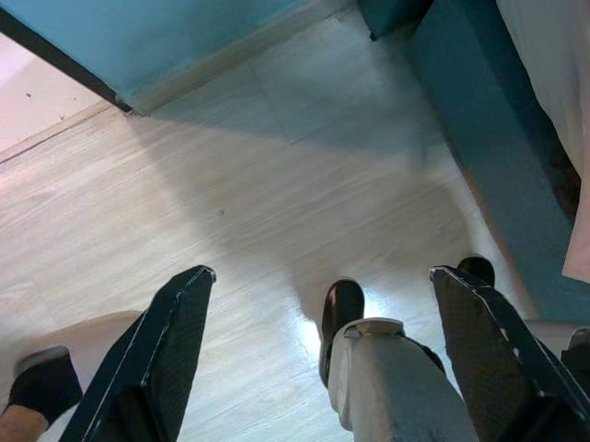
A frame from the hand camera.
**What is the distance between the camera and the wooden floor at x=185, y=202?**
Approx. 66.4 centimetres.

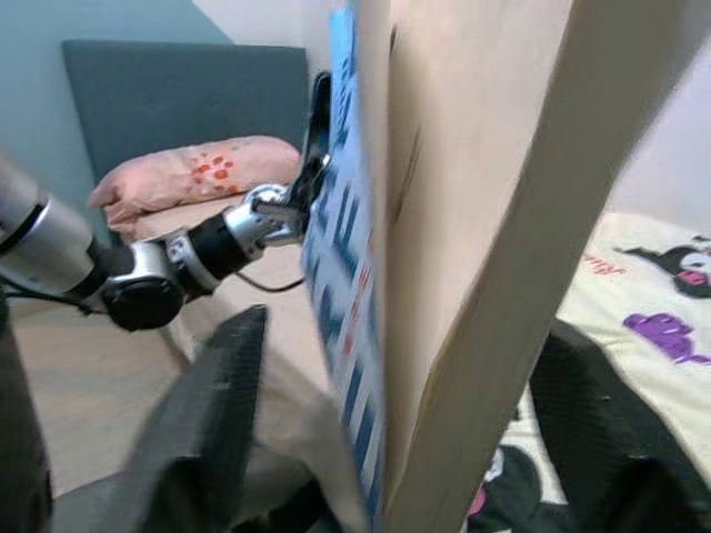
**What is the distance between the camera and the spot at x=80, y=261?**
Approx. 36.1 centimetres.

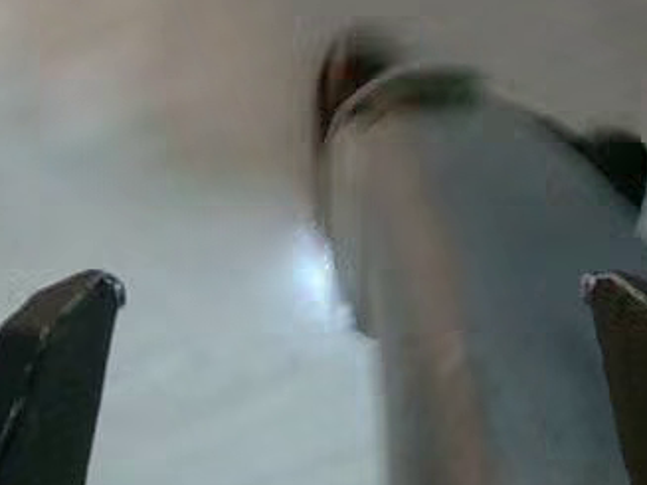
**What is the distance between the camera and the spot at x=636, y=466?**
Approx. 10.3 centimetres.

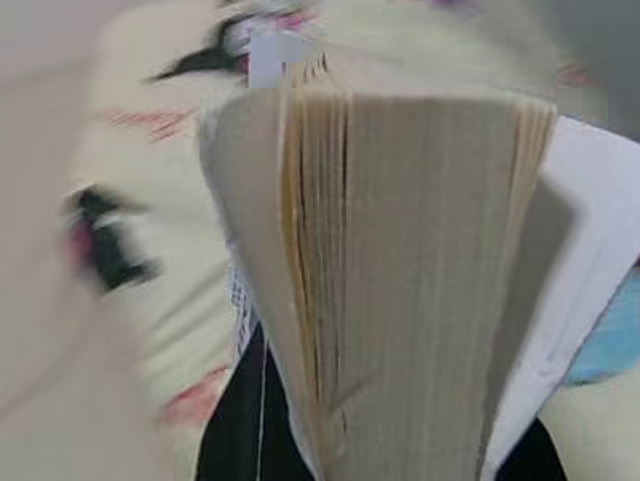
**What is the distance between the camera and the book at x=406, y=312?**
Approx. 6.5 centimetres.

